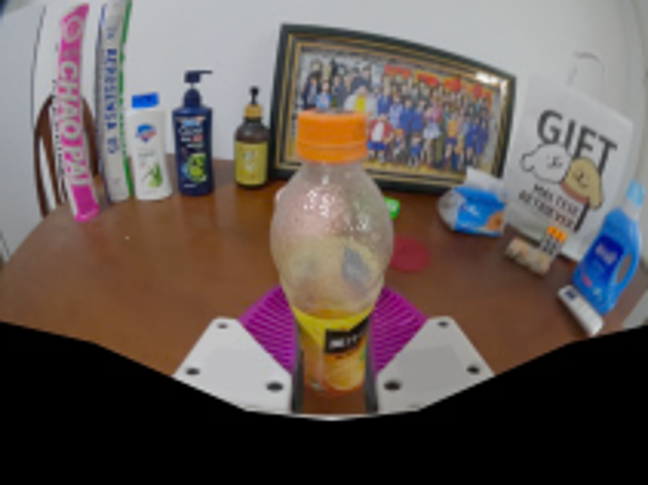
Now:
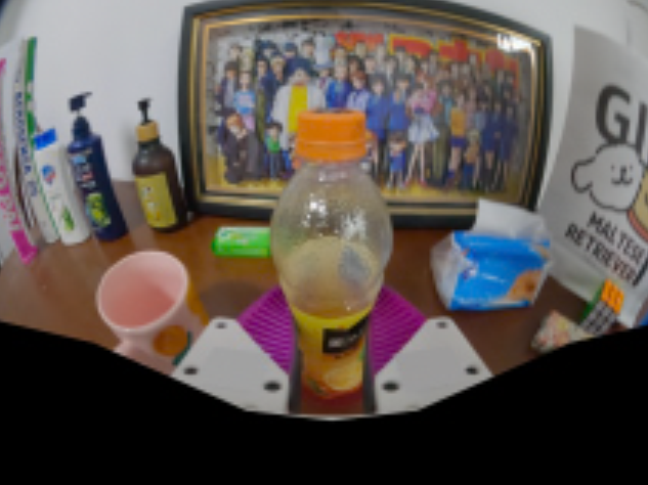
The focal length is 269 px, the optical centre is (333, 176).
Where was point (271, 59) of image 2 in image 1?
[344, 76]
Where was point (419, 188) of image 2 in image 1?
[425, 168]
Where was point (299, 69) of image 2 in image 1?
[362, 85]
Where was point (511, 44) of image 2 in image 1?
[489, 80]
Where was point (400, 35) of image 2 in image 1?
[422, 71]
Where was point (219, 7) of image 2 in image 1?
[311, 32]
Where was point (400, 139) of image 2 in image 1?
[418, 136]
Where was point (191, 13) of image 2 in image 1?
[287, 30]
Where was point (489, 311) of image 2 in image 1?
[476, 235]
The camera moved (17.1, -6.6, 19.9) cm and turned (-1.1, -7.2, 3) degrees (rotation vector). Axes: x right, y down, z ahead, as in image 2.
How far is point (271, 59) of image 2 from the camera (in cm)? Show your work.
In image 1: (344, 76)
Lens distortion: too large to triangulate
Depth by eye ≈ 36.1 cm
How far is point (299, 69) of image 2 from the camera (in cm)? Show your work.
In image 1: (362, 85)
Lens distortion: too large to triangulate
Depth by eye ≈ 36.2 cm
